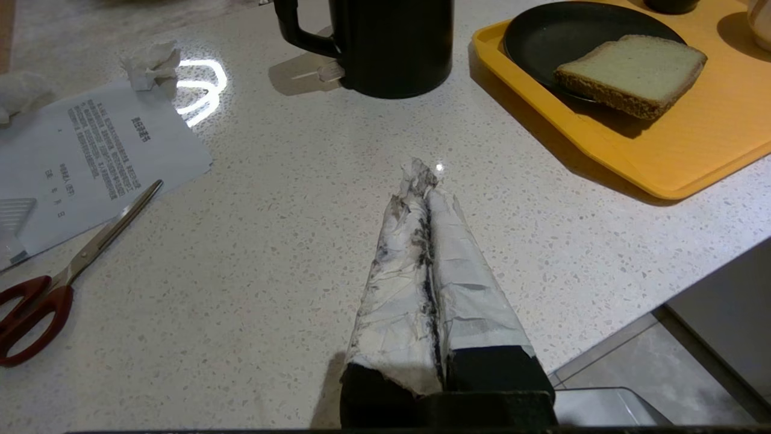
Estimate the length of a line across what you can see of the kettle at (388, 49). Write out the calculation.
Physical size ~ 16.3 cm
Endpoints: (303, 49), (452, 49)
Apparent size = 452 - 303 = 149 px
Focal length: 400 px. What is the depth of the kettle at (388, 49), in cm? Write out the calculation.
Distance from the camera = focal length * physical size / apparent size = 400 * 16.3 / 149 = 43.8 cm
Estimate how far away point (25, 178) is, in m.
0.427
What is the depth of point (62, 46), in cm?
59.6
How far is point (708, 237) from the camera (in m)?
0.319
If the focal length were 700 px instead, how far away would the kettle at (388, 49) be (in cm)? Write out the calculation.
Distance from the camera = focal length * physical size / apparent size = 700 * 16.3 / 149 = 76.6 cm
